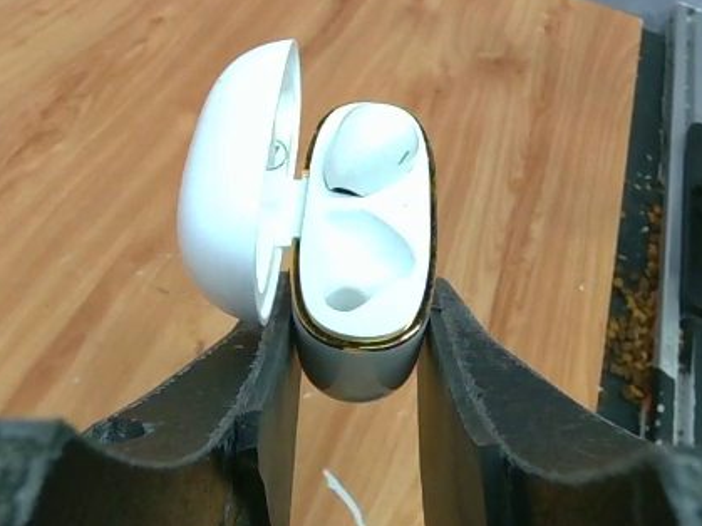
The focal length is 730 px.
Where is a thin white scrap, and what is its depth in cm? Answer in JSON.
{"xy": [334, 483], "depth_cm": 33.7}
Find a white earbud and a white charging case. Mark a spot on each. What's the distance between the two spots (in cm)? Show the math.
White earbud: at (374, 146), depth ≈ 12.6 cm
White charging case: at (260, 206), depth ≈ 10.4 cm
Difference across the image ≈ 1.9 cm
Depth difference = 12.6 - 10.4 = 2.2 cm
Total distance = sqrt(difference across the image^2 + depth difference^2) = sqrt(1.9^2 + 2.2^2) = 2.9 cm
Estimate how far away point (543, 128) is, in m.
0.553
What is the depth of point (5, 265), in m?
0.381
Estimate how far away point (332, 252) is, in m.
0.113
